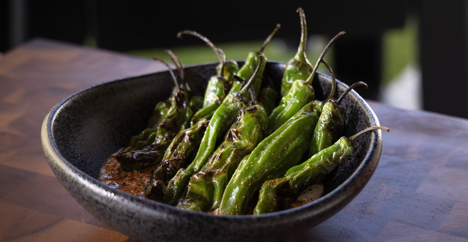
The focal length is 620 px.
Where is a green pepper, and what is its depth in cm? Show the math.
Position in the image: (211, 139)
Endpoints: (167, 203), (263, 61)
Apparent span = √((263 − 167)² + (203 − 61)²) = 171 px
Actual span ≈ 10.0 cm
Distance from the camera = focal length × actual span ÷ apparent span = 620 × 10.0 ÷ 171 = 36.3 cm
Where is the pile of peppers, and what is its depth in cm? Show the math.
Position in the image: (242, 135)
Endpoints: (126, 170), (365, 86)
Apparent span = √((365 − 126)² + (170 − 86)²) = 253 px
Actual span ≈ 14.6 cm
Distance from the camera = focal length × actual span ÷ apparent span = 620 × 14.6 ÷ 253 = 35.8 cm
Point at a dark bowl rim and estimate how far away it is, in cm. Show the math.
Position in the image: (177, 210)
Endpoints: (43, 147), (368, 177)
Apparent span = √((368 − 43)² + (177 − 147)²) = 326 px
Actual span ≈ 15.2 cm
Distance from the camera = focal length × actual span ÷ apparent span = 620 × 15.2 ÷ 326 = 28.9 cm
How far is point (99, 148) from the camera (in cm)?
38.2
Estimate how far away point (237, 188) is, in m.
0.319
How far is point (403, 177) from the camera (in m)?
0.383
